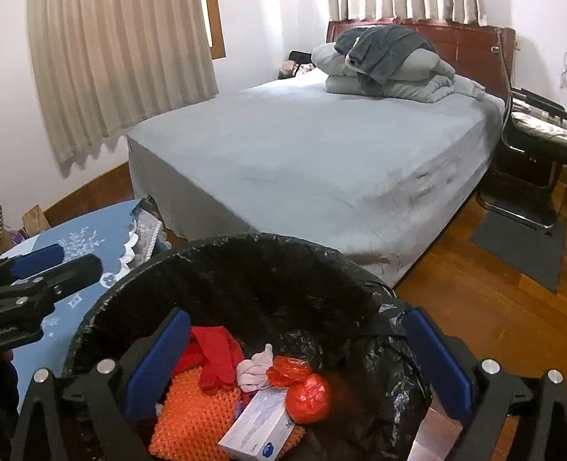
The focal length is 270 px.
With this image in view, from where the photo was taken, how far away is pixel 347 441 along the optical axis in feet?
0.52

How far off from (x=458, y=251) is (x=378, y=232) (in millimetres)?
615

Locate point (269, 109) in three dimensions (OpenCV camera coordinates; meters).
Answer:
(-0.068, -0.550, 1.137)

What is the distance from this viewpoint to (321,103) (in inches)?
44.49

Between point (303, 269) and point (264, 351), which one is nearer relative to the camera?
point (303, 269)

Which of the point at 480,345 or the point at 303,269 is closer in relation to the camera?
the point at 303,269

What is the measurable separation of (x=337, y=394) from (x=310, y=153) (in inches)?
21.00

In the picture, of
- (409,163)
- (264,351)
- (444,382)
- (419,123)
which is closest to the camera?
(444,382)

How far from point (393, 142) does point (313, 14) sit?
8.376 ft

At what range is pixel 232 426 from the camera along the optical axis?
23.2 centimetres

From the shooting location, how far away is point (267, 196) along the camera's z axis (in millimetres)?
516

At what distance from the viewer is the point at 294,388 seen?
23.6cm

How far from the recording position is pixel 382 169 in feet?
1.73

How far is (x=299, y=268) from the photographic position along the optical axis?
28.0cm

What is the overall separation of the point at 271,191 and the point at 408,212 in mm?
336

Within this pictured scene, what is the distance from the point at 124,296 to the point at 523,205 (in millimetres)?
1647

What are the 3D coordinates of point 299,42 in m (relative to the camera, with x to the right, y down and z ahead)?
(0.140, -2.113, 2.485)

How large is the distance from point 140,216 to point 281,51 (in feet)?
9.06

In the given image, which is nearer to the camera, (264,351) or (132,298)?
(132,298)

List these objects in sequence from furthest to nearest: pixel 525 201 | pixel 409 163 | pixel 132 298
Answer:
1. pixel 525 201
2. pixel 409 163
3. pixel 132 298

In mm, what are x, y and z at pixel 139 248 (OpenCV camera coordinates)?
(-251, 29, 418)

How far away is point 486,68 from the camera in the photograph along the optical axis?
1.20 meters

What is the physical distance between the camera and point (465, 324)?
25.34 inches
